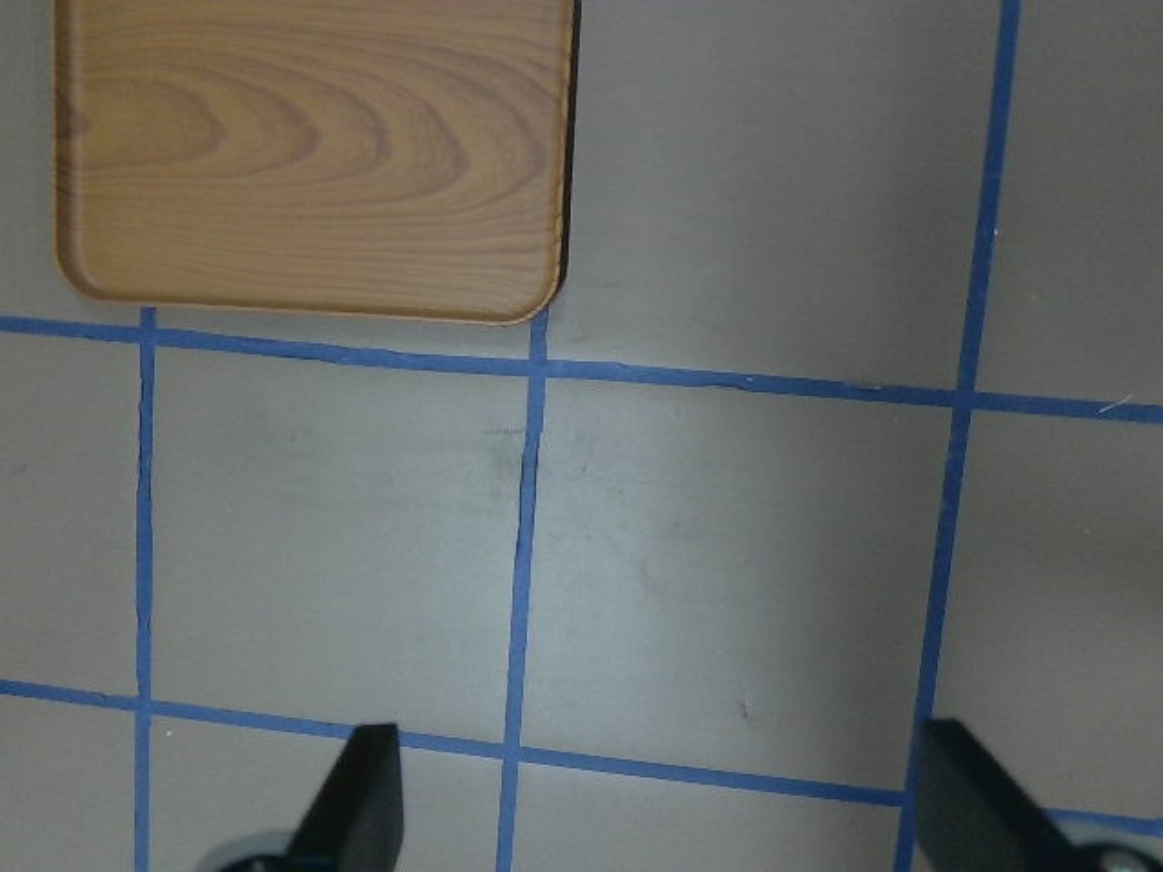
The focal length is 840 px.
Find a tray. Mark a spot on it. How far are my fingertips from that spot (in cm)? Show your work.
Where the fingertips would meet: pixel (651, 740), depth ≈ 16.0 cm
Tray: pixel (311, 148), depth ≈ 48.7 cm
Forward = object depth − fingertip depth = 48.7 − 16.0 = 32.7 cm
Right of the fingertips ≈ -17.3 cm
Down from the fingertips ≈ -22.5 cm
Distance = √(forward² + right² + down²) = √(32.7² + (-17.3)² + (-22.5)²) = 43.3 cm
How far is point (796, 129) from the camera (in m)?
0.461
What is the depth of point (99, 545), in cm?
53.2
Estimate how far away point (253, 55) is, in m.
0.485
